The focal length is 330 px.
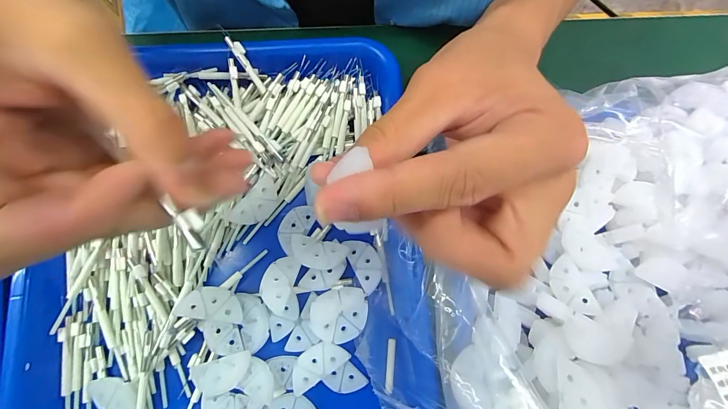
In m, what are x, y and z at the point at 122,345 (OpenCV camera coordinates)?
(-0.156, 0.091, 0.214)

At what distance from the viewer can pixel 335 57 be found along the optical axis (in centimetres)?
24.7

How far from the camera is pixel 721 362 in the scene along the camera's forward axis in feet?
0.473

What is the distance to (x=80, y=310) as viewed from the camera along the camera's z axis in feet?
0.714

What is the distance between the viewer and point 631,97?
0.207 metres

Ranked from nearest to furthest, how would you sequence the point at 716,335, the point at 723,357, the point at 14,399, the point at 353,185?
the point at 353,185, the point at 723,357, the point at 14,399, the point at 716,335

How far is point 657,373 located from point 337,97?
0.279 m

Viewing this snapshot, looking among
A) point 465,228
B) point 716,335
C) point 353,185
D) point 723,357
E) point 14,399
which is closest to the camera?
point 353,185

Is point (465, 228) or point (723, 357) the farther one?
point (723, 357)

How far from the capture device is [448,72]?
12.9cm

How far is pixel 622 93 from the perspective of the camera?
0.209 metres

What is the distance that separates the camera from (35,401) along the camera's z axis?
198 mm

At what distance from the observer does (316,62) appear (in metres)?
0.247

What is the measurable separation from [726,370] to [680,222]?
0.302ft

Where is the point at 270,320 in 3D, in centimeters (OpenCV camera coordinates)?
(-6.1, 7.6, 21.8)

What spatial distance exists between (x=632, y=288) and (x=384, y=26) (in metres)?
0.266

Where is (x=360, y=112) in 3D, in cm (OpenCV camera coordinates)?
(-0.2, -6.8, 24.8)

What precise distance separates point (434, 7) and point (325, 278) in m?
0.209

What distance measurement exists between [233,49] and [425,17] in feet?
0.471

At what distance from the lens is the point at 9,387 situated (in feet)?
0.627

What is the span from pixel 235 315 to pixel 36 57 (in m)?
0.160

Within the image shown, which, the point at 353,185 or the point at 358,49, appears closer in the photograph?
the point at 353,185

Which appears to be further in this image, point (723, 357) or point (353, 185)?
point (723, 357)
